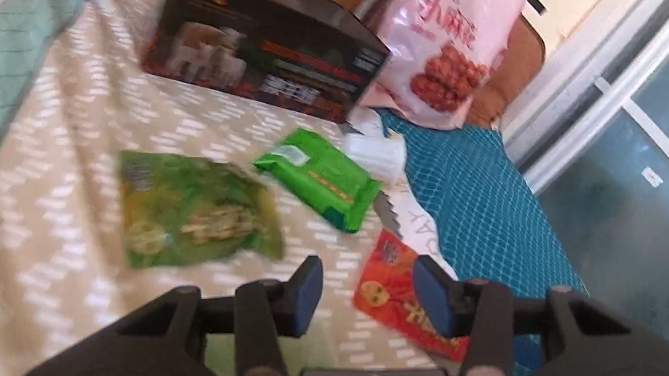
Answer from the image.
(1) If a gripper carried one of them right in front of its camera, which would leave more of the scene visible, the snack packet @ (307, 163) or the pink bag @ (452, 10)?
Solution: The snack packet.
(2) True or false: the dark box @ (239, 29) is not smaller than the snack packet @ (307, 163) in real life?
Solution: True.
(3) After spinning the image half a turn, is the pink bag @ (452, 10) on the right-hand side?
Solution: No.
